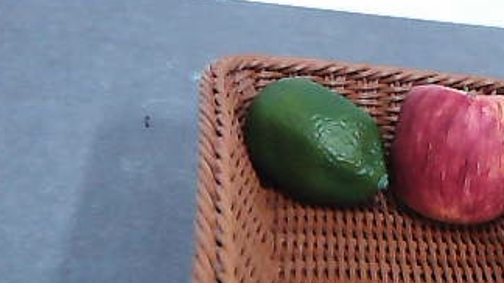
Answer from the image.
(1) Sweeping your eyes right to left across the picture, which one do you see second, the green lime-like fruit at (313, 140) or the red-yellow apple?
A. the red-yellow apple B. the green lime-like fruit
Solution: B
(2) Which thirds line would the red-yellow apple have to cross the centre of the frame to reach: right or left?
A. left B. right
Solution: A
